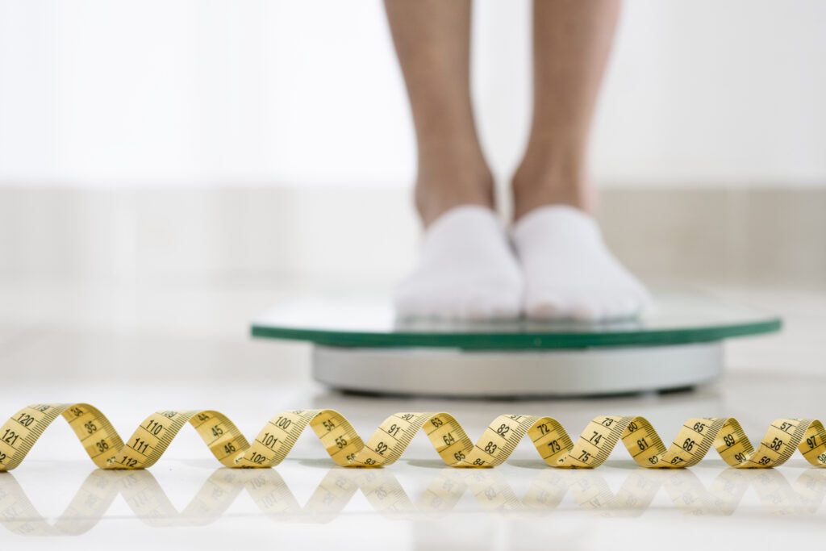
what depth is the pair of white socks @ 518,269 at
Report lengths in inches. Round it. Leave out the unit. 44
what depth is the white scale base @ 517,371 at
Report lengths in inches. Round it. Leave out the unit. 41
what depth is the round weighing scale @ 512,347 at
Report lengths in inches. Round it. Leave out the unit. 41
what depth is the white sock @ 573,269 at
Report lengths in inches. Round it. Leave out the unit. 44
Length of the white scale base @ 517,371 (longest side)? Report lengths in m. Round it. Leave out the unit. 0.25
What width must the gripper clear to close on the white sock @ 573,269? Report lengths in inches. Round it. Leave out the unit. 3
